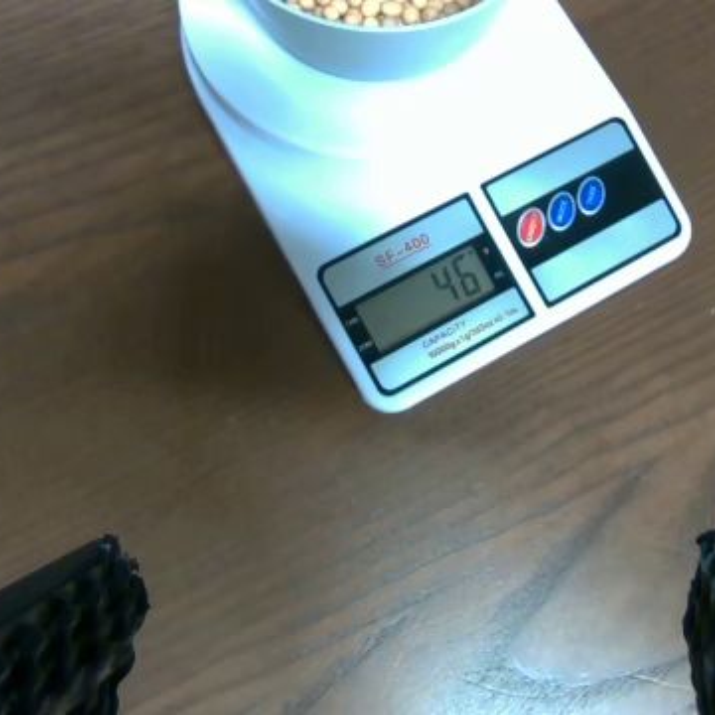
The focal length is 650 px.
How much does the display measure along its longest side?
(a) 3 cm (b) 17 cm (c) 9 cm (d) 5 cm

d

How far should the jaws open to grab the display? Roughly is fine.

2 cm

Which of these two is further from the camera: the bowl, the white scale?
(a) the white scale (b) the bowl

a

